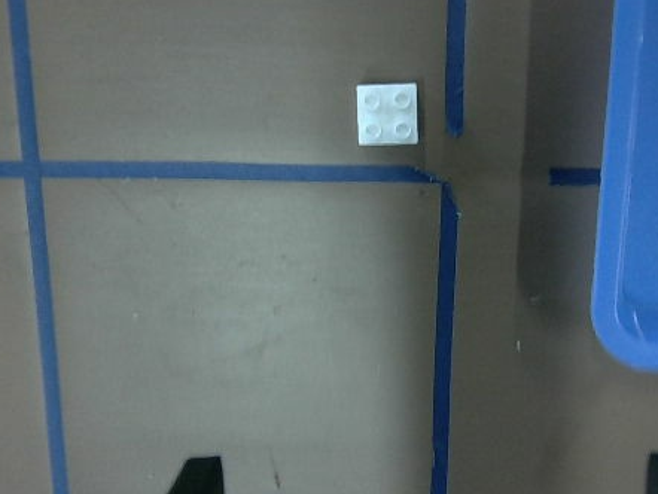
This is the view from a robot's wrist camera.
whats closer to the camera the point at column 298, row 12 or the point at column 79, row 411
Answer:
The point at column 298, row 12
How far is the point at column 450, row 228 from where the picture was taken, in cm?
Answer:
39.9 centimeters
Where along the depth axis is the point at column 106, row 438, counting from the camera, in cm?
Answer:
45.6 centimeters
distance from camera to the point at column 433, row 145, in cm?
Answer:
38.7 centimeters
